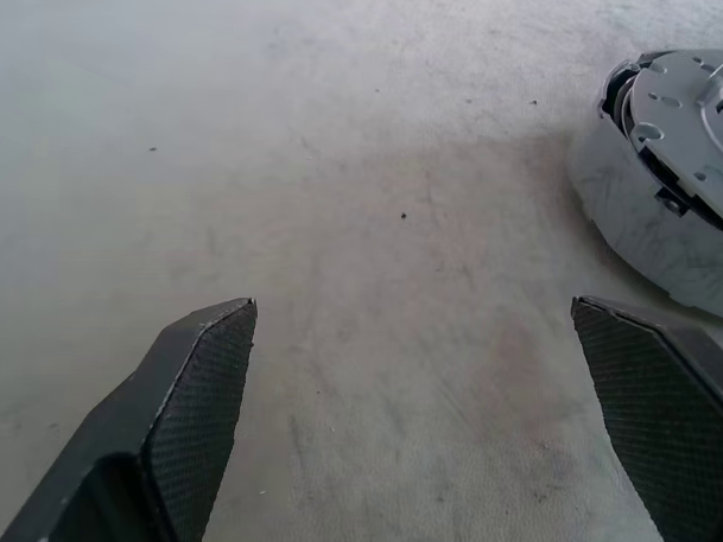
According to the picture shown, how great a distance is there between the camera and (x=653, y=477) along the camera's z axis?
7.0 centimetres

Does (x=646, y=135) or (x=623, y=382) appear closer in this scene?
(x=623, y=382)

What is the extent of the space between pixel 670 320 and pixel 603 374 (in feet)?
0.057

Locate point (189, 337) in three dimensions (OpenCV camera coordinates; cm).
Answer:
(-2.8, 1.1, 7.5)

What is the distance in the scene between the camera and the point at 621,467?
76 mm

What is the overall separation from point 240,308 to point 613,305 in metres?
0.070

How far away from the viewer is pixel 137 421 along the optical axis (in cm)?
5.8

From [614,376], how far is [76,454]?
0.083 meters

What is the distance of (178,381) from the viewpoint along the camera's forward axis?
0.213 feet

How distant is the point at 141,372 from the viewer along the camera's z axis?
67 millimetres

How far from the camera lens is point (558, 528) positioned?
2.83 inches

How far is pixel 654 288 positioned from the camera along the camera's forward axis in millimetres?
105

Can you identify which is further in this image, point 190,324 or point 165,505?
point 190,324

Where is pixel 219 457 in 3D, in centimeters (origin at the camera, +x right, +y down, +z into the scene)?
(-2.1, 2.8, 6.9)

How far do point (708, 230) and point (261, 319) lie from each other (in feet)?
0.283

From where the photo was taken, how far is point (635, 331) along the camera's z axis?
0.246ft

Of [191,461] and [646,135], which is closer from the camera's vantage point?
[191,461]
